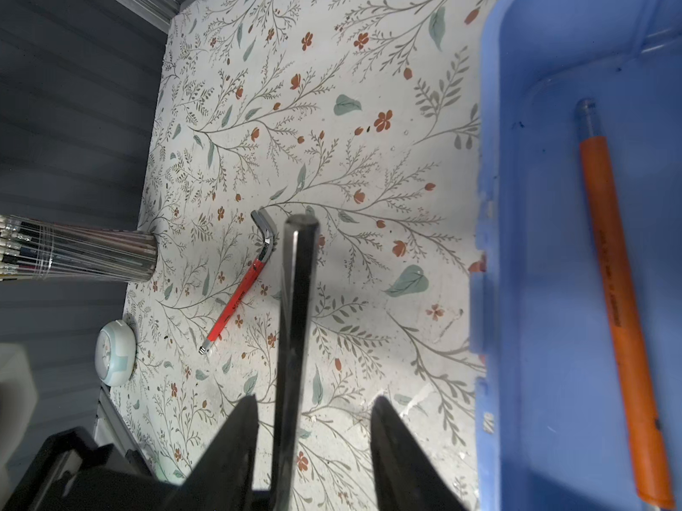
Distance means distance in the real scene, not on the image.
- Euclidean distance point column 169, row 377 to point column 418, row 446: 0.449 m.
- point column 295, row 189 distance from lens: 0.291 m.
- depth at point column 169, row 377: 0.406 m.
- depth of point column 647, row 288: 0.150 m.
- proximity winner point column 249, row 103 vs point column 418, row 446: Point column 418, row 446.
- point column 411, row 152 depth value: 0.224 m.
